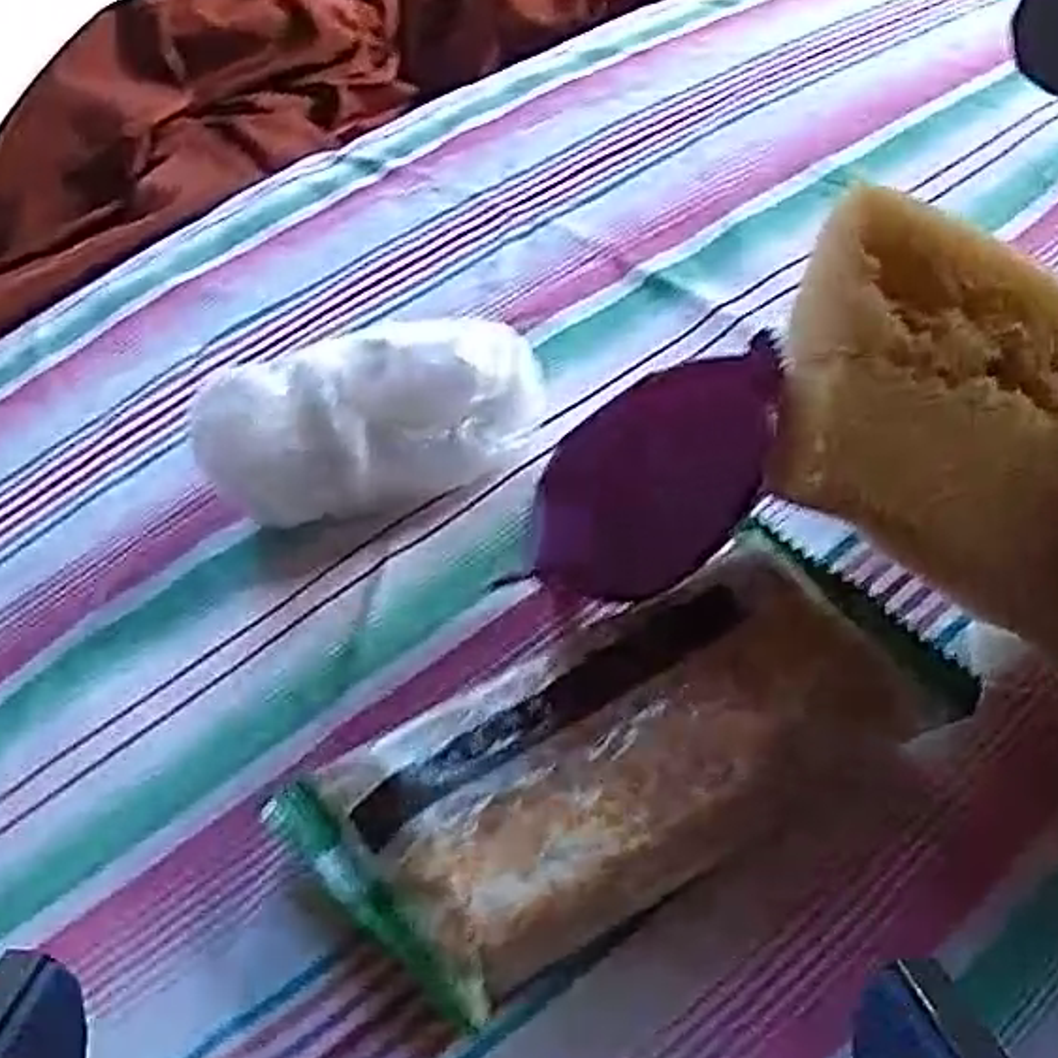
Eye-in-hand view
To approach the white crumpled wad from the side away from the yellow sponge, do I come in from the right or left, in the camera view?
left
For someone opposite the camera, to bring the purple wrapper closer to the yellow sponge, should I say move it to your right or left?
left
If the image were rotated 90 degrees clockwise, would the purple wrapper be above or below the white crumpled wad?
below
